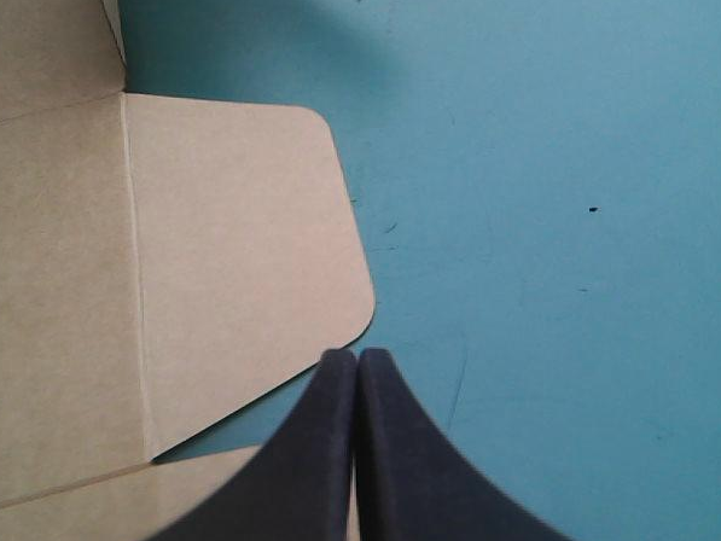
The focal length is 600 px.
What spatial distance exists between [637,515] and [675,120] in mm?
185

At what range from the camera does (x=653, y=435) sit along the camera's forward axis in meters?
0.234

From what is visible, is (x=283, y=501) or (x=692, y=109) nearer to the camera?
(x=283, y=501)

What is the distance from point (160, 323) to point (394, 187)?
12.1cm

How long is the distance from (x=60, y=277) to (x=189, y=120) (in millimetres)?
98

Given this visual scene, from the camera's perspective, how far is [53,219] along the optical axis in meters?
0.275

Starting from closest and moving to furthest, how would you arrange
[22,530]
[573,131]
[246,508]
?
[246,508] → [22,530] → [573,131]

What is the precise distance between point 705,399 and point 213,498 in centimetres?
22.7

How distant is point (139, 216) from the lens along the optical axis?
0.902 feet

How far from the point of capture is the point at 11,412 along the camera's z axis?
23.8cm

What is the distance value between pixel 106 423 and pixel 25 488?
35 millimetres

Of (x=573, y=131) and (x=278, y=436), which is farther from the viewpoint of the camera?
(x=573, y=131)

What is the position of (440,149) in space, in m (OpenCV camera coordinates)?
(0.039, -0.060, 0.290)

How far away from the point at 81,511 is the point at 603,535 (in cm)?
18.7

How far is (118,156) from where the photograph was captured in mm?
289

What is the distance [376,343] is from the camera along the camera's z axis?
0.249 m

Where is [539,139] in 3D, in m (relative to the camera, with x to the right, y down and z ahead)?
(0.087, -0.064, 0.292)

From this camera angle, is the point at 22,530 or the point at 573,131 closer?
the point at 22,530

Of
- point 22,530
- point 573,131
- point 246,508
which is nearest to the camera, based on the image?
point 246,508

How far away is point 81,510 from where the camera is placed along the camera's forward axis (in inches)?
8.77

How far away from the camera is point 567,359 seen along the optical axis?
0.246 meters

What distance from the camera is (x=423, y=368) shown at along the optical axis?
0.245m

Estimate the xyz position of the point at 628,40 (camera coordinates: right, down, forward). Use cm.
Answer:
(14.3, -12.3, 31.8)
